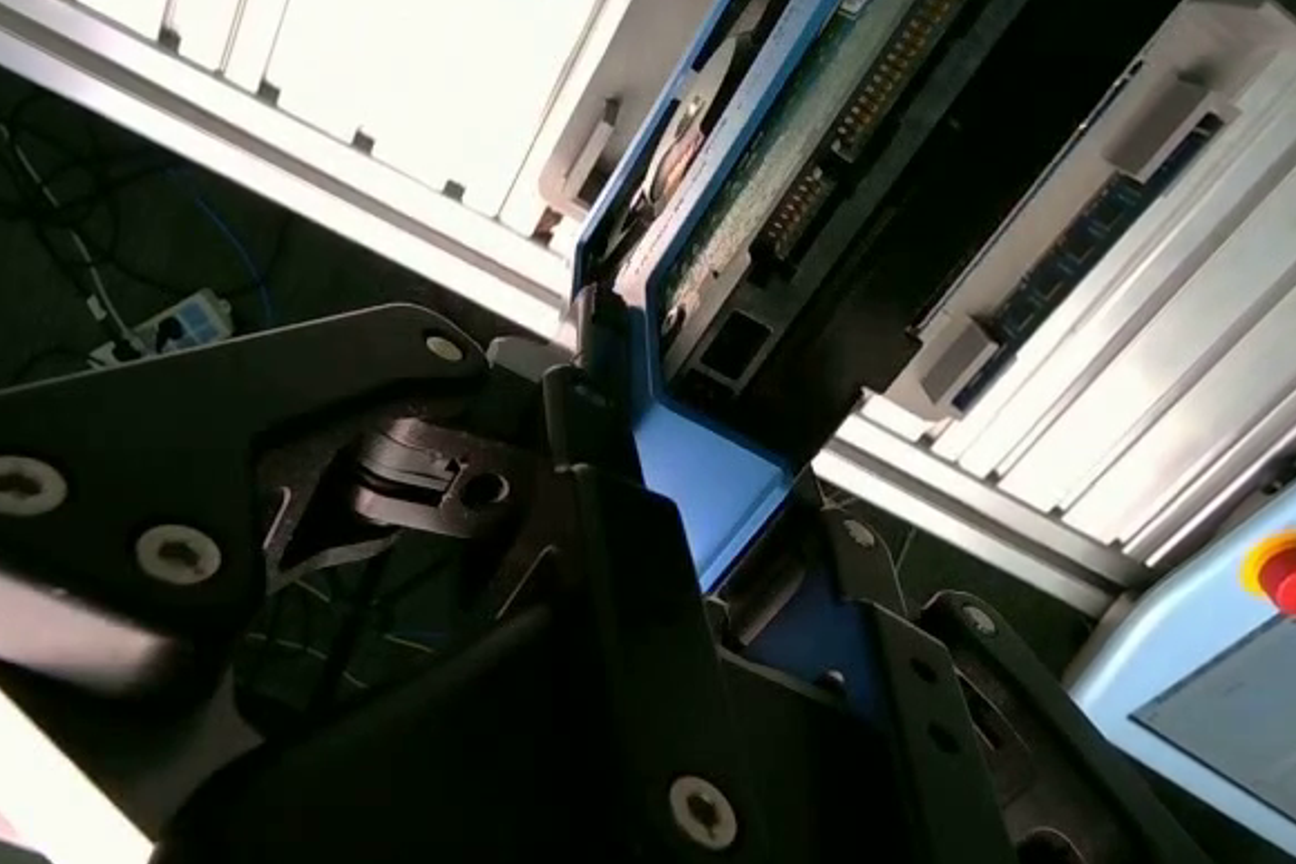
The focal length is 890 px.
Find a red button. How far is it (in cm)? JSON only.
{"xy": [1288, 577], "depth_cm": 37.6}
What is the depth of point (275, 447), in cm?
8.5
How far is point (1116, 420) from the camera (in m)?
0.40
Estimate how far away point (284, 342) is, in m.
0.10
